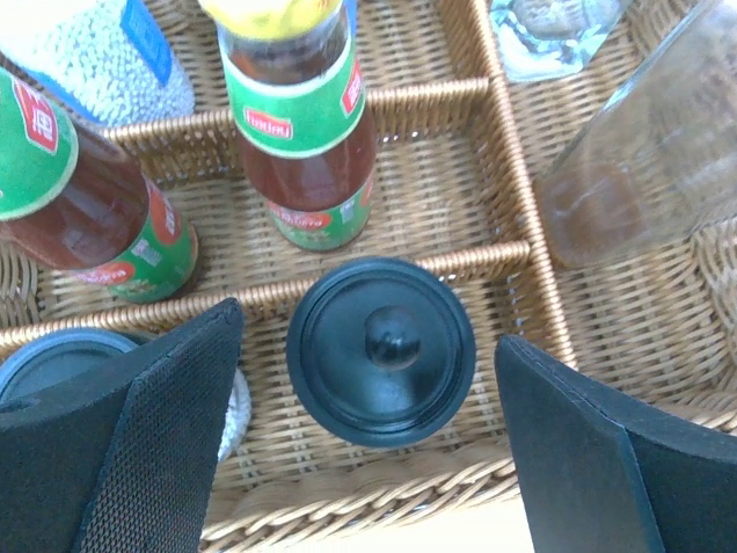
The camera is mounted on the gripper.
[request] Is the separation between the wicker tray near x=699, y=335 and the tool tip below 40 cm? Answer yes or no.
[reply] yes
